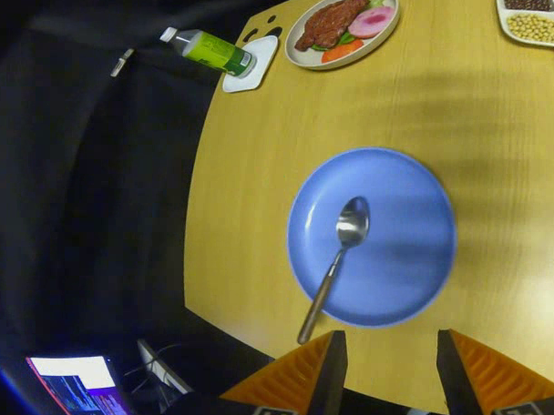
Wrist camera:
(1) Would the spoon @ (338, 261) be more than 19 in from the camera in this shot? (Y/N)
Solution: N.
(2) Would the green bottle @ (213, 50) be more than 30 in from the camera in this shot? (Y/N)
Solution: N.
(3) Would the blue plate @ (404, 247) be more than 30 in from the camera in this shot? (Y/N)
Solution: N.
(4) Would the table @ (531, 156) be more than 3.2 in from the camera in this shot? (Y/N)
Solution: Y.
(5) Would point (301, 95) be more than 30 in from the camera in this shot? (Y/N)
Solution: N.
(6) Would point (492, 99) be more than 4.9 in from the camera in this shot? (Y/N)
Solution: Y.
